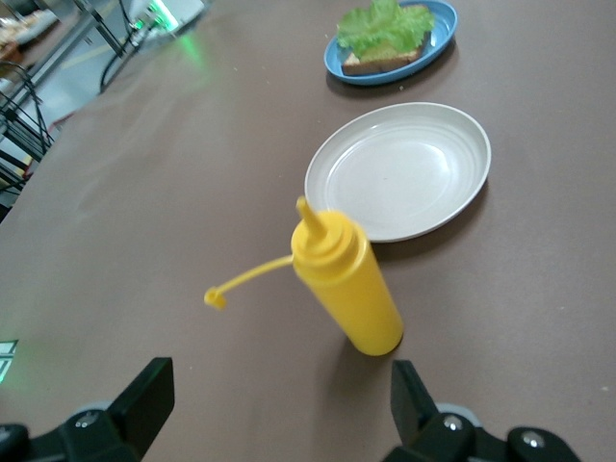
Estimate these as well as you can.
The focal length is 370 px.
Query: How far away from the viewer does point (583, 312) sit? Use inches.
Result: Roughly 11 inches from the viewpoint.
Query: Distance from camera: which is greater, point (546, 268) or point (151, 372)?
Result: Farther: point (546, 268)
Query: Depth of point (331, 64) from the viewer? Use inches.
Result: About 21 inches from the camera.
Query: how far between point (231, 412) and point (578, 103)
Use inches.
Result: I get 18 inches.
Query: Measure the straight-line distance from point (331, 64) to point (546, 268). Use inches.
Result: Estimated: 16 inches.
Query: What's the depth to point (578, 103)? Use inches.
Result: Roughly 15 inches from the viewpoint.
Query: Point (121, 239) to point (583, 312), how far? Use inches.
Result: About 21 inches apart.
